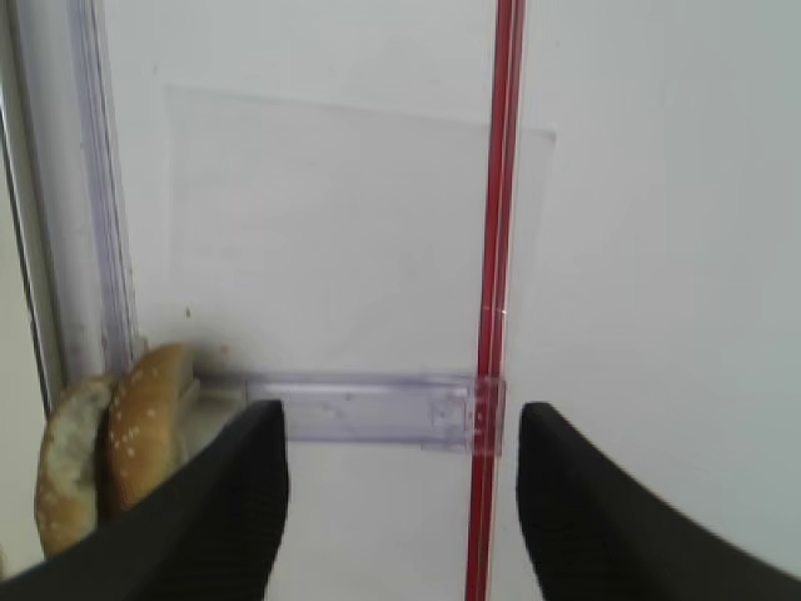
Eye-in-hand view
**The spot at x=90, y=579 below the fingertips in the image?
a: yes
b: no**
a

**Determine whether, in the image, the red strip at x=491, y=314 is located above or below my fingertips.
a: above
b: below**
a

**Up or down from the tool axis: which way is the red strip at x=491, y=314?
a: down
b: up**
a

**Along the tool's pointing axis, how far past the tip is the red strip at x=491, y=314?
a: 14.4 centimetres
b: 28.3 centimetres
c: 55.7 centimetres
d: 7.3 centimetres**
a

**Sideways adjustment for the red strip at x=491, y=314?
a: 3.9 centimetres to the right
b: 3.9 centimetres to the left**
a

